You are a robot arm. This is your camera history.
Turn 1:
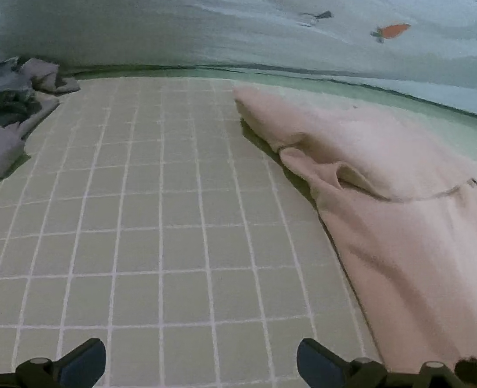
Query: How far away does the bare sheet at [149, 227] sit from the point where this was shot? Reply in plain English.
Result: About 0.282 m from the camera.
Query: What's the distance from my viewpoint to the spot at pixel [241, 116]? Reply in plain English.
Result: Roughly 0.438 m.
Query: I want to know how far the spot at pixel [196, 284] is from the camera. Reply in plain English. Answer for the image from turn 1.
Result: Approximately 0.245 m.
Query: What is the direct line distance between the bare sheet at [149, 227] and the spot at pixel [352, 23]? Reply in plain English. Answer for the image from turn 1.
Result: approx 0.436 m
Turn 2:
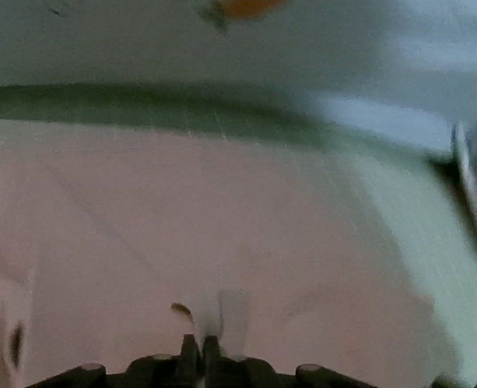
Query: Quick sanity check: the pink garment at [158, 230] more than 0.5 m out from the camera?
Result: nope
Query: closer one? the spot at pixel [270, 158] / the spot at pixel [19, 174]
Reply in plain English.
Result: That would be the spot at pixel [19, 174].
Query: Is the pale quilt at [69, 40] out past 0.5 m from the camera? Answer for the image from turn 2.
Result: nope
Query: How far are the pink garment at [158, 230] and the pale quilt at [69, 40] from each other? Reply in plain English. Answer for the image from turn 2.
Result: Around 0.189 m, point to point.
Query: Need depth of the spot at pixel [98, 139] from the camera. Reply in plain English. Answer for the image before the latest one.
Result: 0.379 m from the camera.
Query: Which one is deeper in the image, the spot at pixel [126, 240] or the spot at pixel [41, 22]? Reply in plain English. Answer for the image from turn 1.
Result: The spot at pixel [41, 22], it's more distant.
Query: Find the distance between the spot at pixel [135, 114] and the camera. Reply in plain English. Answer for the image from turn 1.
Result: Roughly 0.424 m from the viewpoint.
